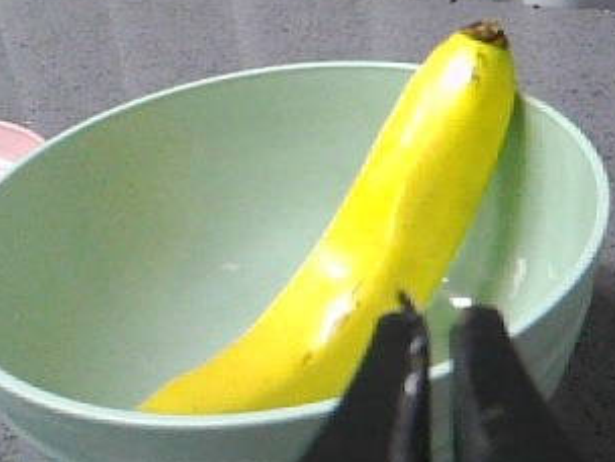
[request] Pixel x=512, y=227 nearer to the lens than pixel x=35, y=65?
[reply] yes
[request] Is pixel x=266, y=422 nearer the camera than pixel x=162, y=136 is?
[reply] yes
[request] Verify: pixel x=225, y=296 has smaller depth from the camera than pixel x=411, y=15.
[reply] yes
[request] What is the depth value of pixel x=284, y=152? Don't use digits.
[reply] forty centimetres
[request] Give me the direct distance from pixel x=512, y=227 to pixel x=225, y=296. Don't use digits.
[reply] twelve centimetres
